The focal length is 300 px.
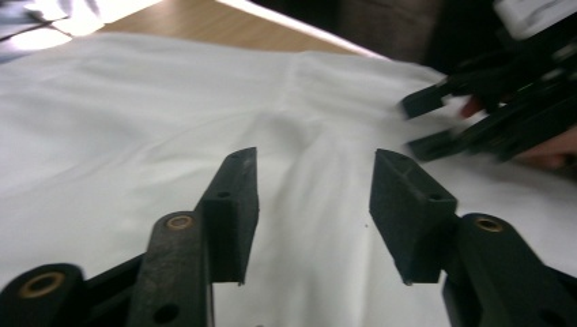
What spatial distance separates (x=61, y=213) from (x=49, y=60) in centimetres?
23.0

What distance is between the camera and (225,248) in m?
0.08

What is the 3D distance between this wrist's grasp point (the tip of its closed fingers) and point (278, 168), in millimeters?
162

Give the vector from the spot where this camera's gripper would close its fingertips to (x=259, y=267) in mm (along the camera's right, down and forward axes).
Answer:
(-31, 68, 101)

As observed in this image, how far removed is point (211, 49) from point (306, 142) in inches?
7.78

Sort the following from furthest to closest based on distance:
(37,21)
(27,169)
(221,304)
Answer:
(37,21)
(27,169)
(221,304)

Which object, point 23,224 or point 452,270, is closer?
point 452,270

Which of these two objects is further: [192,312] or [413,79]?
[413,79]

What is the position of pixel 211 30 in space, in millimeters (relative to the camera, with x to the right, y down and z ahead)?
(-110, -190, 419)

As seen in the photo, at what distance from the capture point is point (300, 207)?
0.820 feet

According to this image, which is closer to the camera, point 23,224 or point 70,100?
point 23,224

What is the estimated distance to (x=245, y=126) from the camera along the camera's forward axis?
305 millimetres

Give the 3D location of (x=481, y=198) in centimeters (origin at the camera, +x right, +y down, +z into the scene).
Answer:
(17.1, 3.1, 26.1)

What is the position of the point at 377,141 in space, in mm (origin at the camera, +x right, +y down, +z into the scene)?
(92, -23, 304)

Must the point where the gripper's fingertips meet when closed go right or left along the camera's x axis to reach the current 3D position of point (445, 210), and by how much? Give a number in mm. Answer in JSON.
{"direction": "right", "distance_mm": 29}

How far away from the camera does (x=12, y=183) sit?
9.65 inches

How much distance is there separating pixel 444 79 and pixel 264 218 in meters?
0.21

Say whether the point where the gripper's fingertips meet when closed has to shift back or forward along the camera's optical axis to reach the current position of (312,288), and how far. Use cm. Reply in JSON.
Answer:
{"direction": "forward", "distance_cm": 9.4}

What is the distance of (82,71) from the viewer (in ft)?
1.12

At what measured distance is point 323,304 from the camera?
200 millimetres

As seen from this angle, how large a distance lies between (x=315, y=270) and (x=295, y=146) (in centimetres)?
12.3

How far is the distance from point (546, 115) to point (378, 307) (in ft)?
0.57

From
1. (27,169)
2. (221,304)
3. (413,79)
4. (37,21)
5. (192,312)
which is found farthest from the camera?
(37,21)

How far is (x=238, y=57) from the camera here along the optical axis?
38.0cm

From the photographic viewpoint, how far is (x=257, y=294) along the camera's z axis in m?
0.20

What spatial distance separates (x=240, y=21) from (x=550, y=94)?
38.5cm

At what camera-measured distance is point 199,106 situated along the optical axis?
318 mm
